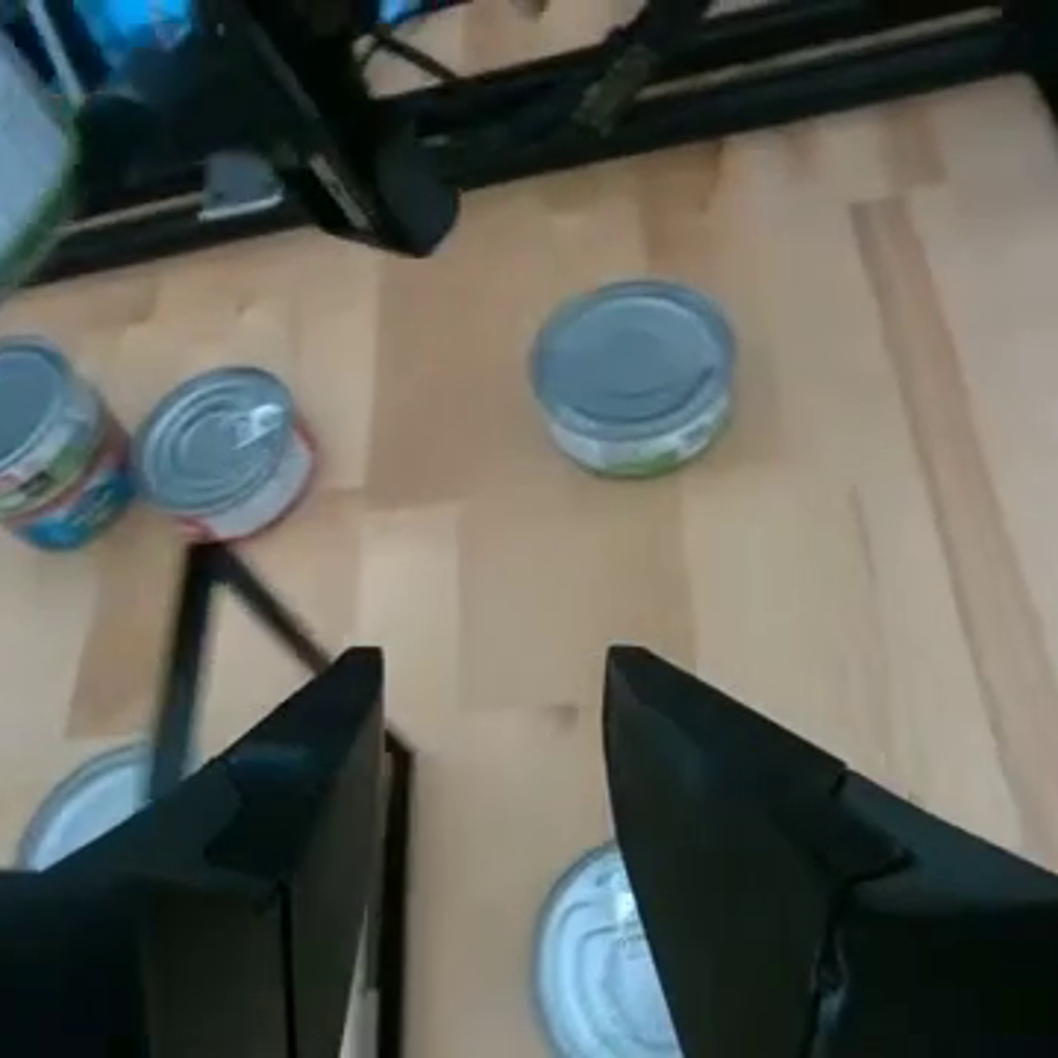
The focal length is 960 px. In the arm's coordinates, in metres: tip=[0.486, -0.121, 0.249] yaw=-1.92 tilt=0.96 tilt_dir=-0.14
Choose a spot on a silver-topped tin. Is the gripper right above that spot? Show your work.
Silver-topped tin: at (598, 956)
Going straight down, the gripper lands at: (652, 1000)
Offset right in the image ≈ -0.013 m
Offset up in the image ≈ 0.009 m
Image right, in the arm's axes = (cos(yaw), sin(yaw)) = (cos(-1.92), sin(-1.92)) = (-0.342, -0.940)
Image up, in the arm's axes = (-sin(yaw), cos(yaw)) = (0.940, -0.342)
Move = offset right * image right + offset up * image up = -0.013 * (-0.342, -0.940) + 0.009 * (0.940, -0.342) = (0.013, 0.009) m
Target = tip + move = (0.486, -0.121) + (0.013, 0.009) = (0.499, -0.112) m
Distance to move = sqrt(0.013^2 + 0.009^2) = 0.016 m
Lined up (within 0.02 m)? 0.016 < 0.02, so yes
